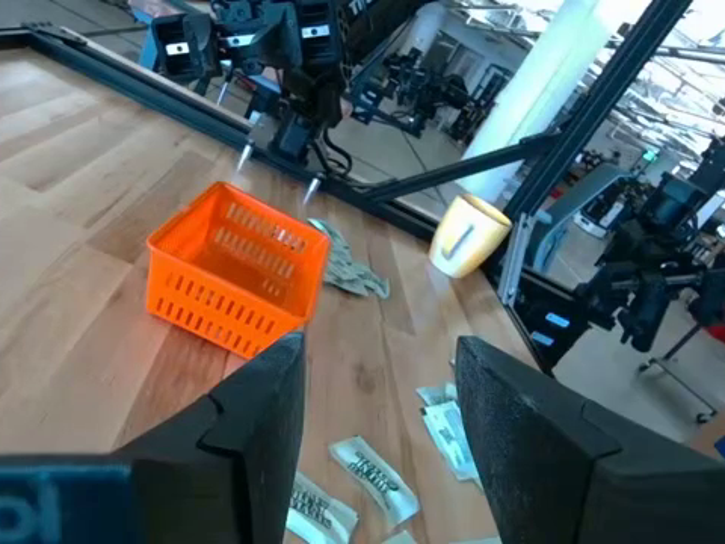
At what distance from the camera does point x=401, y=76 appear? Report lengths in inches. approx. 117.5 in
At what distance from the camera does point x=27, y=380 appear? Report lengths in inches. approx. 9.5 in
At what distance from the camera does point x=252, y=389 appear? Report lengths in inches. approx. 3.0 in
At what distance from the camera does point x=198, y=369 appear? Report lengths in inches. approx. 12.2 in
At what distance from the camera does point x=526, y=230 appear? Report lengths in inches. approx. 30.7 in
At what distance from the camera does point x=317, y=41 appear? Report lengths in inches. approx. 20.4 in
